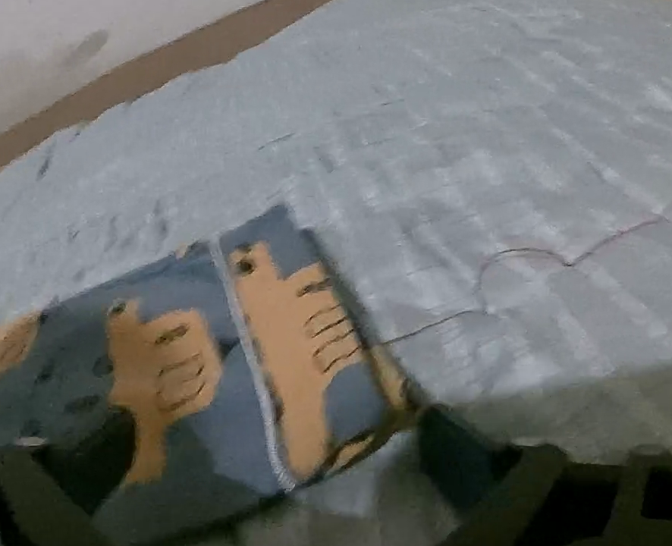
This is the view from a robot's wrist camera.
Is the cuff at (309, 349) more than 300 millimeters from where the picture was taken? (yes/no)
No

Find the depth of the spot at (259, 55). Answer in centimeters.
Depth: 52.1 centimeters.

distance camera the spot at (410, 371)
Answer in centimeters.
Around 16.7 centimeters.

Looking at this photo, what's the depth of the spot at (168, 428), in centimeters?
It's roughly 16.9 centimeters from the lens.

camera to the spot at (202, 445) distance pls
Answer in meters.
Depth: 0.160 meters.

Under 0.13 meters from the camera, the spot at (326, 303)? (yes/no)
No

